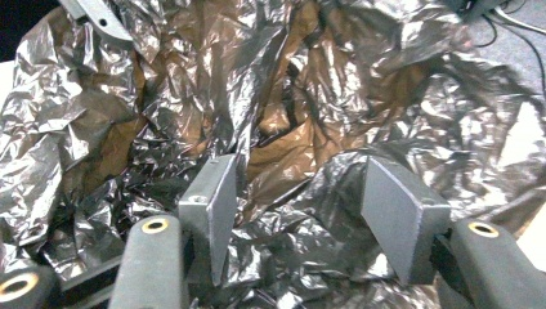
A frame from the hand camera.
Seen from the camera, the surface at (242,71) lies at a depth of 172 mm.
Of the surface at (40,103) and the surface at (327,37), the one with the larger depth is the surface at (327,37).
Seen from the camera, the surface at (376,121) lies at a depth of 182 mm.
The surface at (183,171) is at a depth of 164 mm.
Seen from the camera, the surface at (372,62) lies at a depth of 169 mm.
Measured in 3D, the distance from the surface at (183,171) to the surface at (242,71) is 70 mm.
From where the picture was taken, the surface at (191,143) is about 179 mm away.
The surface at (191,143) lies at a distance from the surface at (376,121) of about 120 mm.
